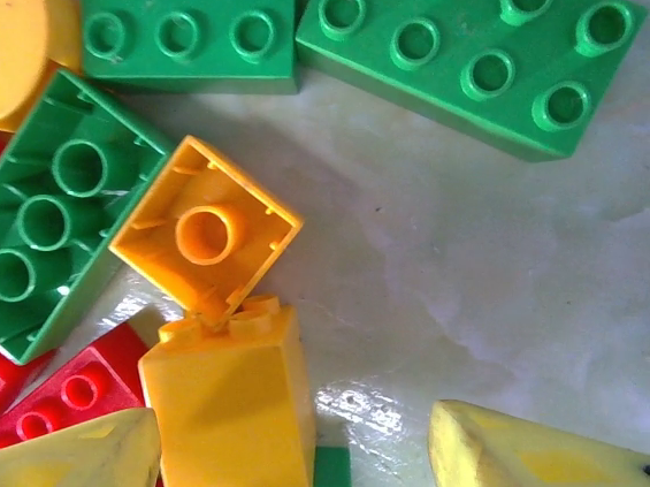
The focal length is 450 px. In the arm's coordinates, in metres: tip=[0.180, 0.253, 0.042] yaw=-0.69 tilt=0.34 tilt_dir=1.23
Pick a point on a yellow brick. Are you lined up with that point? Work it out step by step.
Yellow brick: pixel (230, 417)
Going straight down, the gripper lands at: (295, 416)
Gap right in the image ≈ -0.014 m
Gap up in the image ≈ 0.000 m
Image right, in the arm's axes = (cos(yaw), sin(yaw)) = (cos(-0.69), sin(-0.69)) = (0.771, -0.637)
Image up, in the arm's axes = (-sin(yaw), cos(yaw)) = (0.637, 0.771)
Move = gap right × image right + gap up × image up = -0.014 × (0.771, -0.637) + 0.000 × (0.637, 0.771) = (-0.011, 0.009) m
Target = tip + move = (0.180, 0.253) + (-0.011, 0.009) = (0.169, 0.262) m
Length of the move = √((-0.011)² + 0.009²) = 0.014 m
Lined up (within 0.02 m)? 0.014 < 0.02, so yes
